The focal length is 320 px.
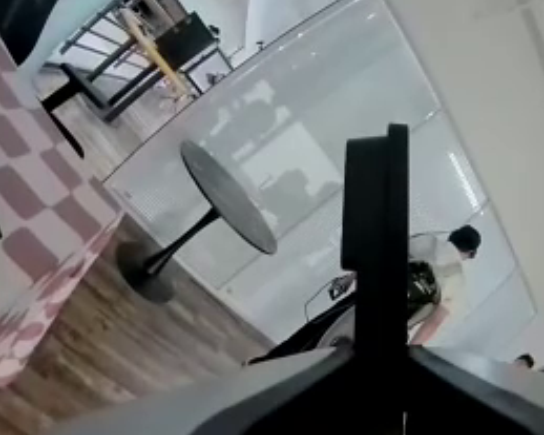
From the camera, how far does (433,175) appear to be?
7.818ft

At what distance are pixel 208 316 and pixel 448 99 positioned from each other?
2.411 metres

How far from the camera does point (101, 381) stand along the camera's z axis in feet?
3.982

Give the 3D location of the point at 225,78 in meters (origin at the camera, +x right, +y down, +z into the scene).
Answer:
(-0.332, -0.889, 2.033)

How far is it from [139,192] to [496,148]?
2.825 meters

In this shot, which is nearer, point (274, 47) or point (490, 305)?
point (274, 47)

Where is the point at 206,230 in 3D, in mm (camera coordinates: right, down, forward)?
(-479, 93, 2435)

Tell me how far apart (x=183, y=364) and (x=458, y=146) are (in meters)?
2.516

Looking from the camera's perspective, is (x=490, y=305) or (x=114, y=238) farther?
(x=490, y=305)

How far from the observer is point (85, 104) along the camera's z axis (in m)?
2.737

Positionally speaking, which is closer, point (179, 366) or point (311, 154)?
point (179, 366)

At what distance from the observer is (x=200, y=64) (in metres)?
3.042

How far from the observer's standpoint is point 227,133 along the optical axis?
217.5cm

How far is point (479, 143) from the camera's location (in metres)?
2.184

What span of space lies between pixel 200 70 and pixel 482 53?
262.0cm

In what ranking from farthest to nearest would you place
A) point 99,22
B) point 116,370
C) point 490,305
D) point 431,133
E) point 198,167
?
point 490,305 → point 99,22 → point 431,133 → point 198,167 → point 116,370

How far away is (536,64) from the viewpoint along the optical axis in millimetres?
1859

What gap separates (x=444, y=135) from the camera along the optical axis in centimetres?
224.0

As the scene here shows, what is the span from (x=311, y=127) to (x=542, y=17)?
6.613ft

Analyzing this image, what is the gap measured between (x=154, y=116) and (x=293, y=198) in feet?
5.951

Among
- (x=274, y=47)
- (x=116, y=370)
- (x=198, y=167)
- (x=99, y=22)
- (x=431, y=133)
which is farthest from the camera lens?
(x=99, y=22)

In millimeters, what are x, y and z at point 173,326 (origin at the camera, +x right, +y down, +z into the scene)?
(-597, 635, 1909)

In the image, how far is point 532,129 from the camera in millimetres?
2088
